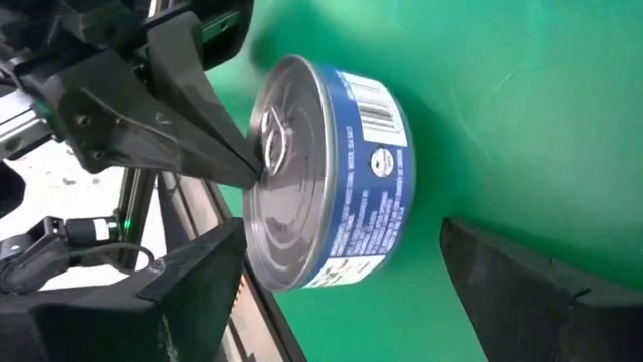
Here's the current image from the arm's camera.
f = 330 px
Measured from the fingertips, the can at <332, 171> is 2.4 centimeters away.
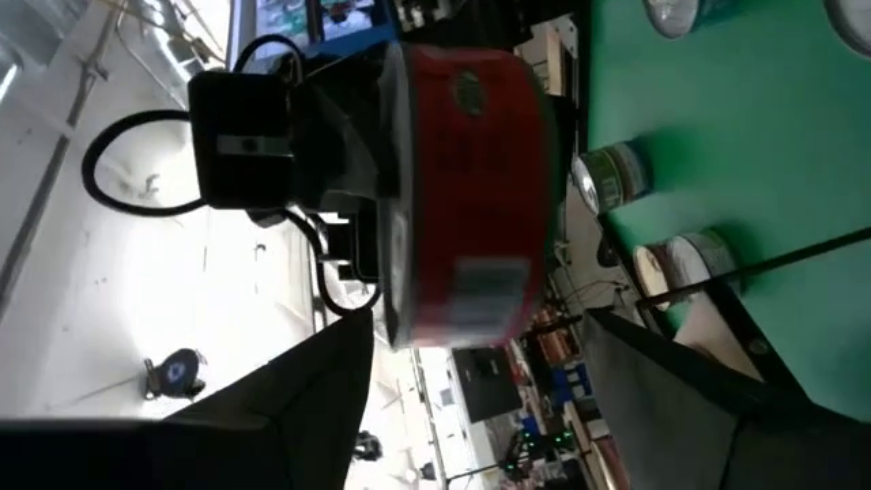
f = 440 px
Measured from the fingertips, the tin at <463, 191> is 3.7 centimeters away.
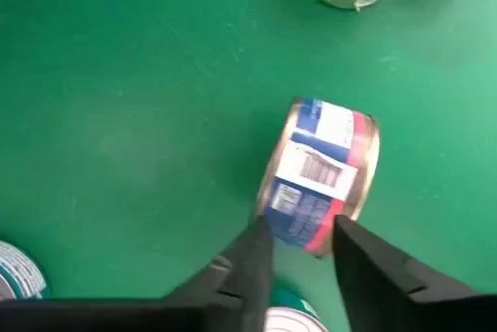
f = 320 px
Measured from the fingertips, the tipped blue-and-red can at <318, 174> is 2.2 centimeters away.
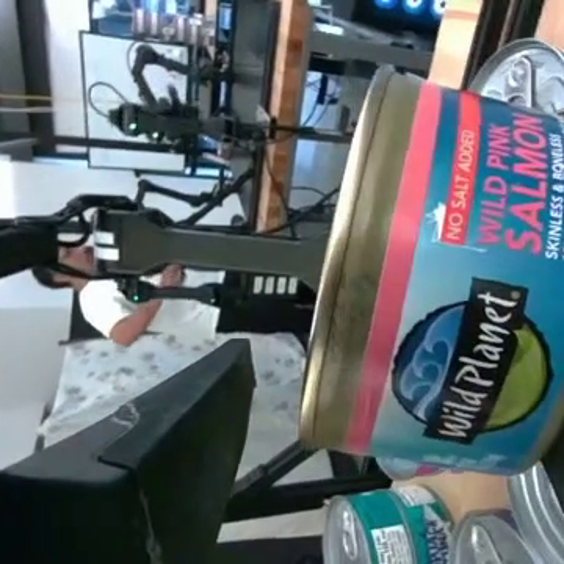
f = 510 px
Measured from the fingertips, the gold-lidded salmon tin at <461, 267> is 3.9 centimeters away.
